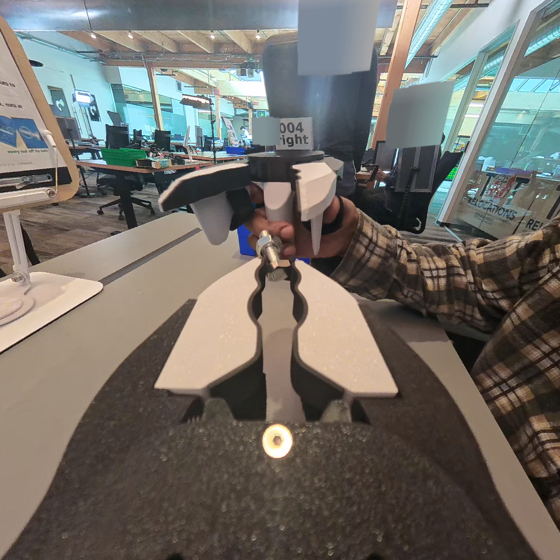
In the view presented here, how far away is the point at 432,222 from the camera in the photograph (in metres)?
3.930

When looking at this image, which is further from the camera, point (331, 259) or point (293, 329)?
point (293, 329)

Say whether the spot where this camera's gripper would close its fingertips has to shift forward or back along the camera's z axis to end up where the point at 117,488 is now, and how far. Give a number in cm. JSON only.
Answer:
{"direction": "back", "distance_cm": 10.1}

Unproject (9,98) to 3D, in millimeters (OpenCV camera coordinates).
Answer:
(-347, -233, 301)

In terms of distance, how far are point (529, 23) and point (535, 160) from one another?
57.41 inches

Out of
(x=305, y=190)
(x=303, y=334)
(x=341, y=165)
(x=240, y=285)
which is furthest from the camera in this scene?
(x=341, y=165)

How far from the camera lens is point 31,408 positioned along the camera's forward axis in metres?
0.229

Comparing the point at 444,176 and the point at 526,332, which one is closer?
the point at 526,332

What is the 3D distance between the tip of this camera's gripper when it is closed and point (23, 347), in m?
0.361

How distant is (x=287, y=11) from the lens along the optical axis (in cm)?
312.7

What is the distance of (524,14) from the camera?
2.642 m

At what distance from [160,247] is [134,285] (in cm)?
17.9

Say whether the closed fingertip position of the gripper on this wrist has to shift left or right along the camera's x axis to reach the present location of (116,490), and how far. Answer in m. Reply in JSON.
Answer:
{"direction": "left", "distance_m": 0.029}

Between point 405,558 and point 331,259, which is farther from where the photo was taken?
point 331,259

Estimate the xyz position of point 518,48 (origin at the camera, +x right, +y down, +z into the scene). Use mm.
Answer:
(2760, -2682, 2723)

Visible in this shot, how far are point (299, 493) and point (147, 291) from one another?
1.443 ft

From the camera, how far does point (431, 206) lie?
4.363 meters

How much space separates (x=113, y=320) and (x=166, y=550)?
0.381m

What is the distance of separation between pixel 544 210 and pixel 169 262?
3.644 m

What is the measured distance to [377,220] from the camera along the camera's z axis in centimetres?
200.8

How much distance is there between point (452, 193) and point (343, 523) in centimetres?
470.3

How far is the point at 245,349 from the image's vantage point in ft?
0.243

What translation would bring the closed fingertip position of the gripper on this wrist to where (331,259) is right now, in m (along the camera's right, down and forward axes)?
(0.069, -0.017, 0.168)

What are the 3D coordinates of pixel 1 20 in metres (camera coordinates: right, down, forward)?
(-0.355, -0.331, 0.300)

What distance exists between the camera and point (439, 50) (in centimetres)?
456.5

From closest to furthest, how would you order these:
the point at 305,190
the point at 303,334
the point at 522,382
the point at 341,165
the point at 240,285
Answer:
1. the point at 303,334
2. the point at 240,285
3. the point at 305,190
4. the point at 341,165
5. the point at 522,382

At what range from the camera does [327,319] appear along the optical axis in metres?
0.087
